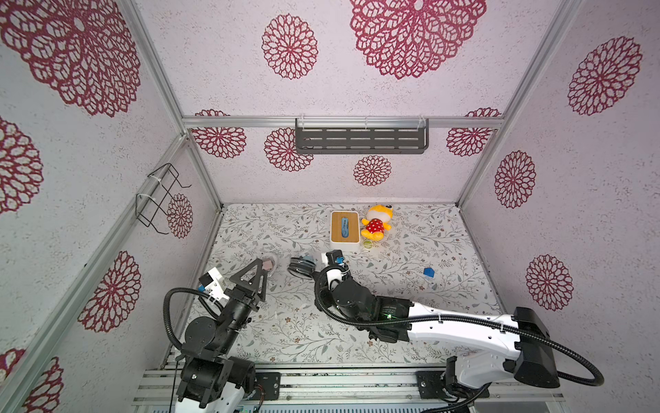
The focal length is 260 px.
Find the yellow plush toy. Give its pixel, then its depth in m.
(376, 223), 1.084 m
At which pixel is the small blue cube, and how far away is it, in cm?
(428, 271), 100.4 cm
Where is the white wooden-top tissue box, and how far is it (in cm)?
(345, 225), 111.1 cm
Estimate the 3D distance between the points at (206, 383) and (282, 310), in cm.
42.1
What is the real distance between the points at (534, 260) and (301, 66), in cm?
99.1
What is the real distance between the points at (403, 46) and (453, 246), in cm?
76.3
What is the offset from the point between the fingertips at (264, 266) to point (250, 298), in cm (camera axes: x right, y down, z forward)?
-0.7, 5.5, -8.8
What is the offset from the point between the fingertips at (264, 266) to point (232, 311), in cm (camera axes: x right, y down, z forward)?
-4.9, 8.6, -7.8
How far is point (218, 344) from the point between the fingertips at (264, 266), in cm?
19.8
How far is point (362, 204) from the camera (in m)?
1.256
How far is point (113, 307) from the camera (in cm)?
67.0
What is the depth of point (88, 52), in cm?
59.6
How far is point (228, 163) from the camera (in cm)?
110.1
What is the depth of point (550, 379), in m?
0.425
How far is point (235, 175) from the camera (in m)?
1.153
